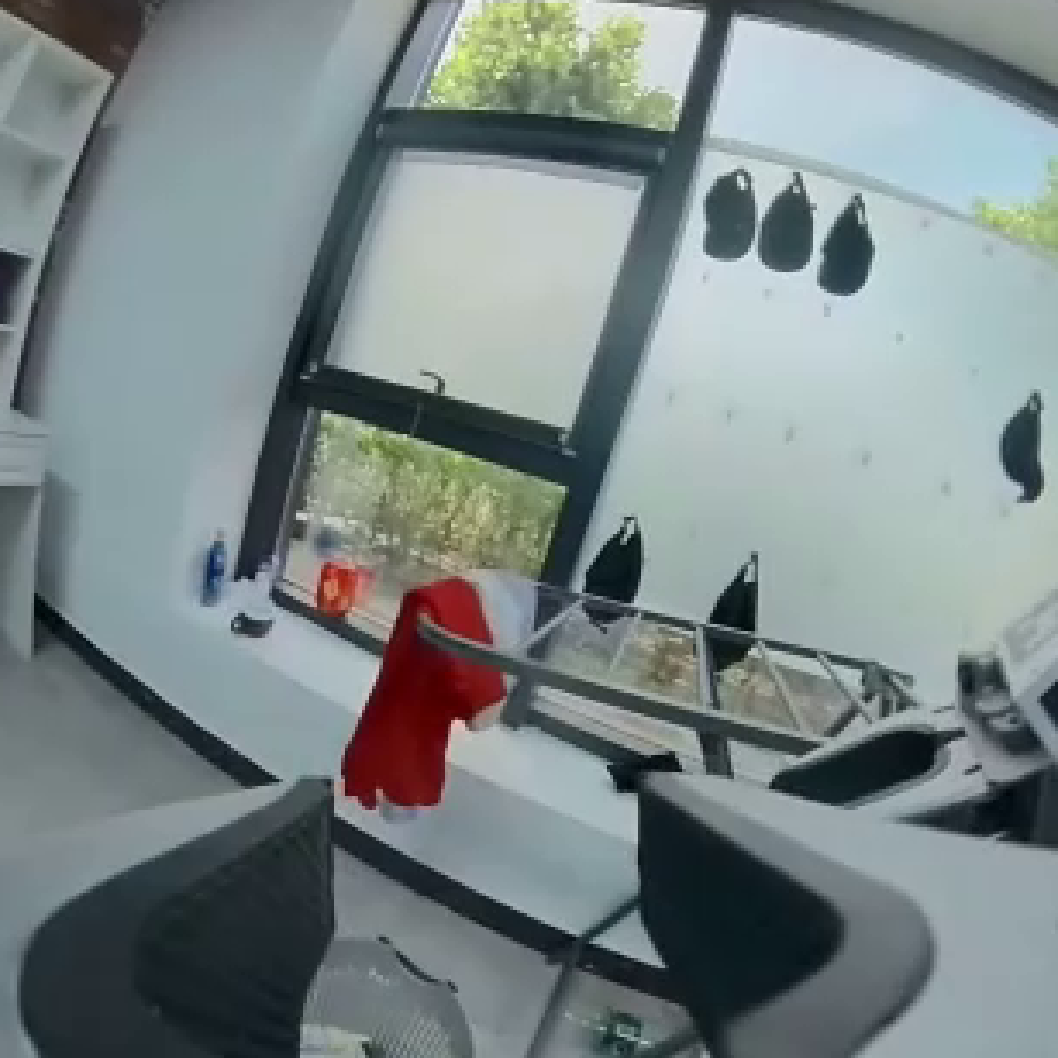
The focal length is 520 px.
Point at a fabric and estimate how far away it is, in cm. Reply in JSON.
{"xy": [425, 690], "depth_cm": 66.7}
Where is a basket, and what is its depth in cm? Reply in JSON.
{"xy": [363, 990], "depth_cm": 63.4}
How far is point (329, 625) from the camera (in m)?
1.47
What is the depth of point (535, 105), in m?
1.27
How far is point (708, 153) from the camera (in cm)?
114.5
